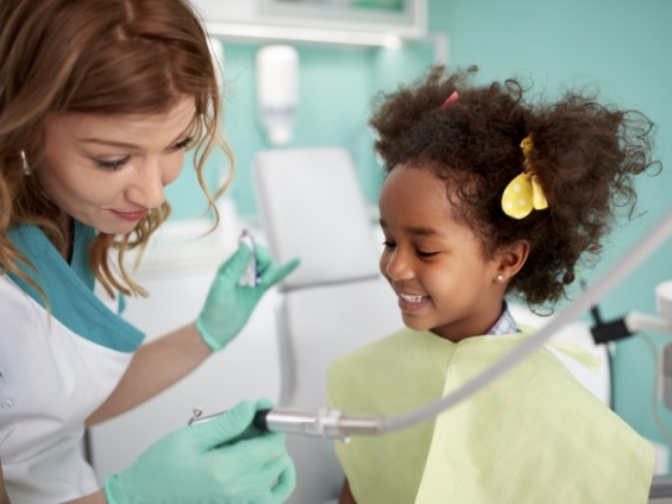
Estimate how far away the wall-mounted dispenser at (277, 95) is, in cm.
225.4
